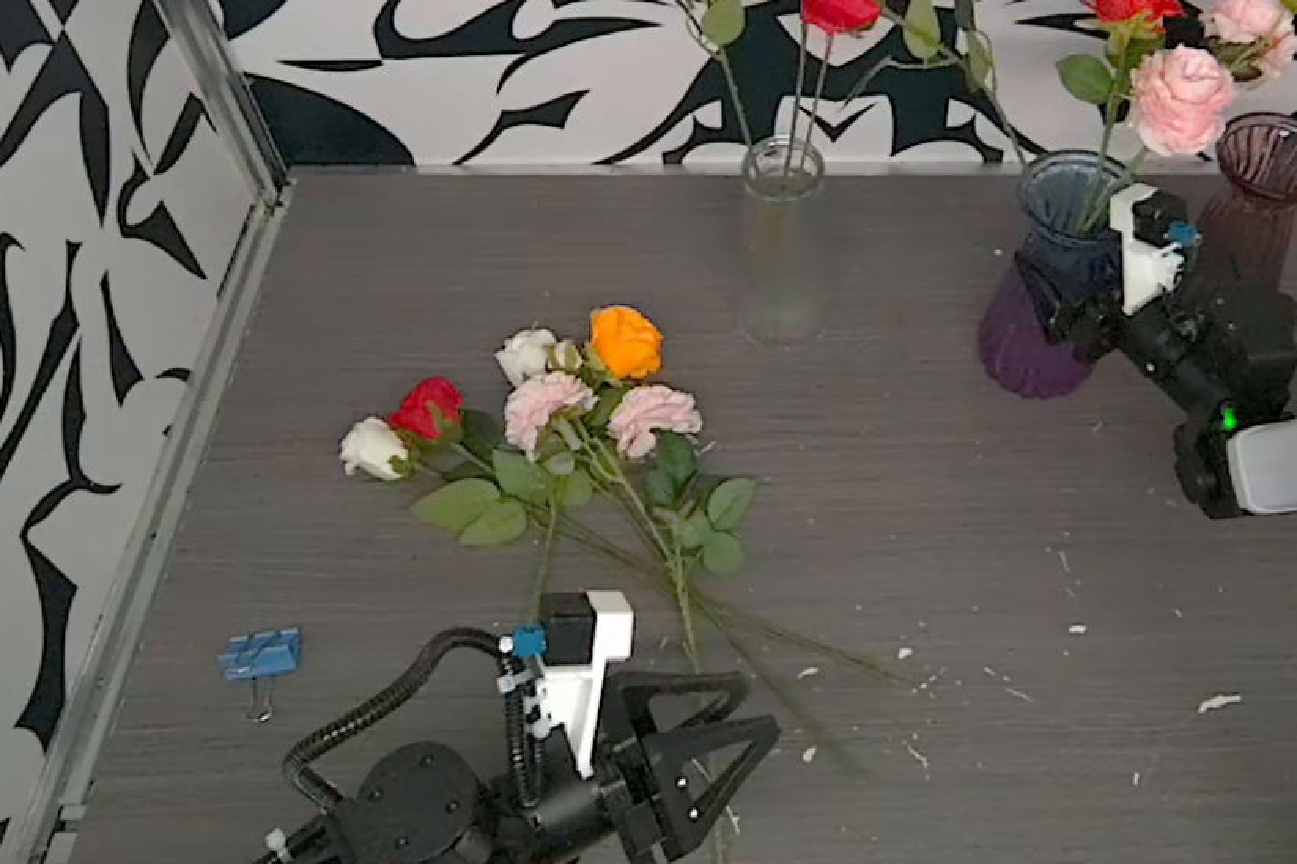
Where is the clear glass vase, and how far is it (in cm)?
(781, 241), 103.9 cm
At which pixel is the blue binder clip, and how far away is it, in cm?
(254, 657), 87.5 cm
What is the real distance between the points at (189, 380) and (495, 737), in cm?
68.6
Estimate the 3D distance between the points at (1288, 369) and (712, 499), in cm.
44.4
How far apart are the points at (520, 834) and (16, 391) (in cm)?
54.7
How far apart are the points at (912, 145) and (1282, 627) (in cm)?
60.6
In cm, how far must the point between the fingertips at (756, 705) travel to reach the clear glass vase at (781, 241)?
44.5
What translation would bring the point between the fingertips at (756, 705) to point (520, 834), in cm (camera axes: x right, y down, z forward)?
-12.3, 4.4, -6.9
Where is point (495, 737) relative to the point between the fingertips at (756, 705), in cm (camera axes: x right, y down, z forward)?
-13.3, -1.2, -8.3
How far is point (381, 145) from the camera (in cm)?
127.2
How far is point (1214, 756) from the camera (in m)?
0.869
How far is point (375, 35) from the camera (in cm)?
116.2
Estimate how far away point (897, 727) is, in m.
0.878
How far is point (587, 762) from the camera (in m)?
0.636
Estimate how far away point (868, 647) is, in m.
0.919
